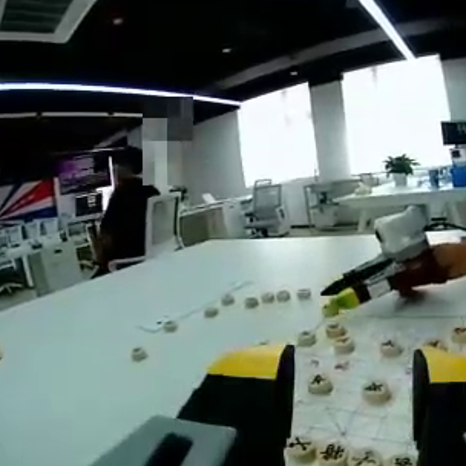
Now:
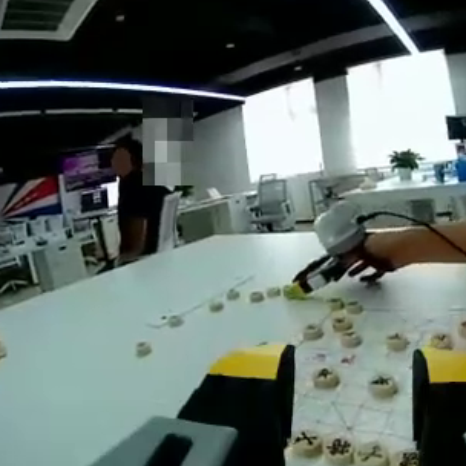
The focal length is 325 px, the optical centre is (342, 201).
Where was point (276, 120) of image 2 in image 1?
[272, 125]
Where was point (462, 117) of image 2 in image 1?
[457, 122]
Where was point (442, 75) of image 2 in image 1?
[437, 81]
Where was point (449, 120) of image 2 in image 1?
[444, 125]
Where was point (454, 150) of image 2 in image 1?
[449, 156]
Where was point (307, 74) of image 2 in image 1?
[302, 79]
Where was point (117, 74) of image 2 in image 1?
[113, 77]
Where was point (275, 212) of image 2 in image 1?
[269, 217]
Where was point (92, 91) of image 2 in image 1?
[88, 94]
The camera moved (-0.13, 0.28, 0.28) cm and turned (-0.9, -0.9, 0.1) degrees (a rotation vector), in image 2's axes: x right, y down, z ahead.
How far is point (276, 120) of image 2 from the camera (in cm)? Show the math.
In image 1: (272, 125)
Lens distortion: small
Corrected for the turn = (272, 125) rotated by (0.9, 0.9, -0.1) degrees = (277, 120)
Disparity in x = 277 - 276 = 1 px, too small to triangulate
Estimated depth ~ 563.9 cm
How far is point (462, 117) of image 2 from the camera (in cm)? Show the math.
In image 1: (457, 122)
Lens distortion: too large to triangulate
Estimated depth ~ 433.6 cm
